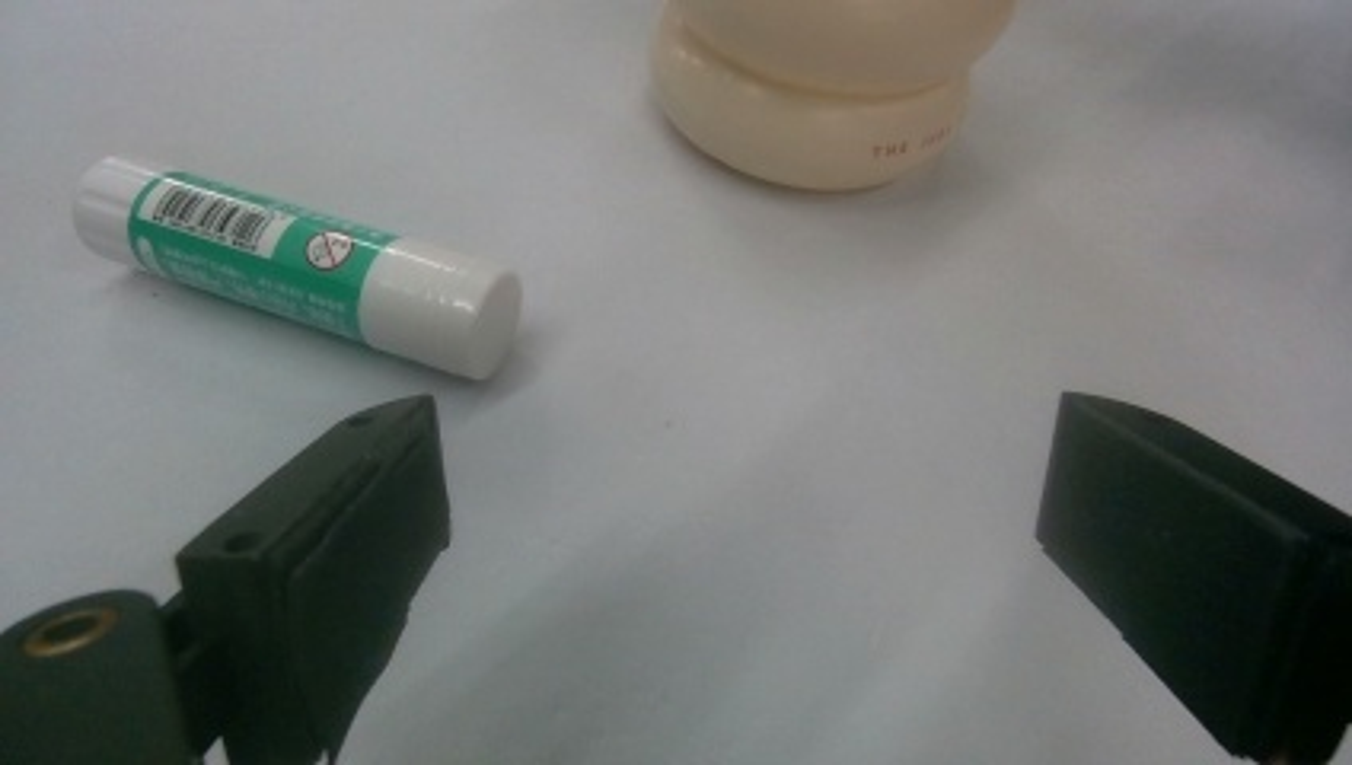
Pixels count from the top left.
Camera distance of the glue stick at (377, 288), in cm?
I'd say 14.3 centimetres.
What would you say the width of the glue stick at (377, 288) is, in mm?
23 millimetres wide.
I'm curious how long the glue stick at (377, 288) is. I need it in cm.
That's around 10.0 centimetres.
